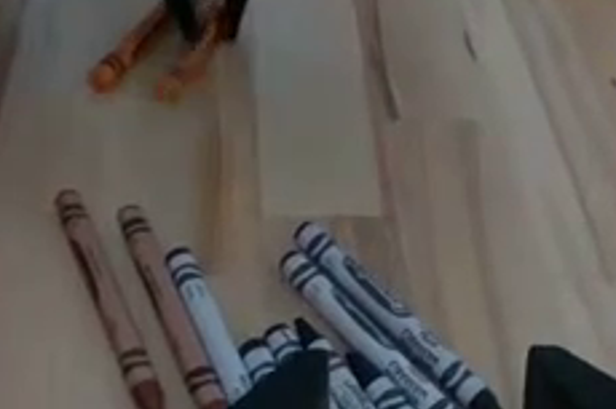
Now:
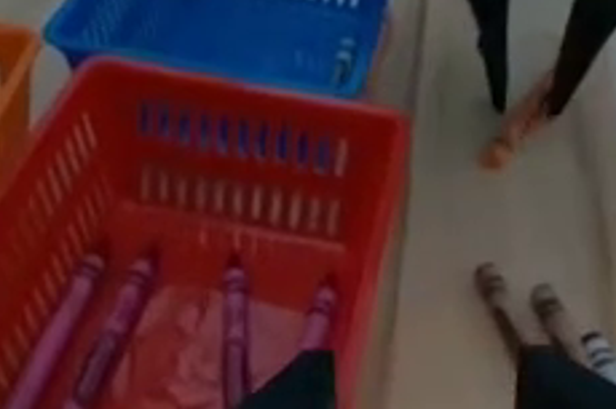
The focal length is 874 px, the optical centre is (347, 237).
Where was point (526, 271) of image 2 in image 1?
[119, 194]
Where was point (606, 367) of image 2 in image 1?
[190, 284]
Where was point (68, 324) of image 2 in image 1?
out of view
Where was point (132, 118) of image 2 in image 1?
out of view
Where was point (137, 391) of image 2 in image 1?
out of view
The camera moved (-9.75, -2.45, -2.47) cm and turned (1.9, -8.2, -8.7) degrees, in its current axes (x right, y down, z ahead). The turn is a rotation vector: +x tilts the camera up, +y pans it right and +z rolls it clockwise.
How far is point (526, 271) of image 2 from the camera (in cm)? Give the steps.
Same point in image 1: (119, 194)
Lens distortion: small
With the camera's turn undone = (119, 194) rotated by (-1.9, 8.2, 8.7) degrees = (255, 200)
Shift in x = 255 - 526 = -271 px
Pixels from centre = 255 - 347 = -92 px
Depth = (focal length * move right - pixels from centre * move ahead) / shift = (874 * (-9.75) - (-92) * (-2.47)) / (-271) = (-8521.5 - 227.24) / (-271) = -8748.74 / (-271) = 32.3 cm
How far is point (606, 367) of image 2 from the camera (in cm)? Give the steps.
Same point in image 1: (190, 284)
Lens distortion: small
With the camera's turn undone = (190, 284) rotated by (-1.9, 8.2, 8.7) degrees = (309, 298)
Shift in x = 309 - 606 = -297 px
Pixels from centre = 309 - 347 = -38 px
Depth = (focal length * move right - pixels from centre * move ahead) / shift = (874 * (-9.75) - (-38) * (-2.47)) / (-297) = (-8521.5 - 93.86) / (-297) = -8615.36 / (-297) = 29.0 cm
